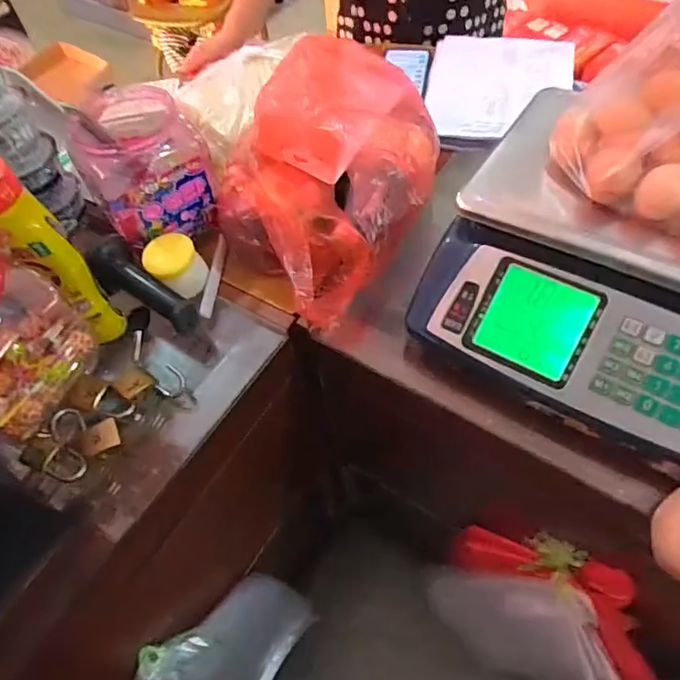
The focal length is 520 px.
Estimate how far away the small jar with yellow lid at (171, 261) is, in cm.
62.0
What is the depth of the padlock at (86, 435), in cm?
52.7
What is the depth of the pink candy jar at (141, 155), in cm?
61.8
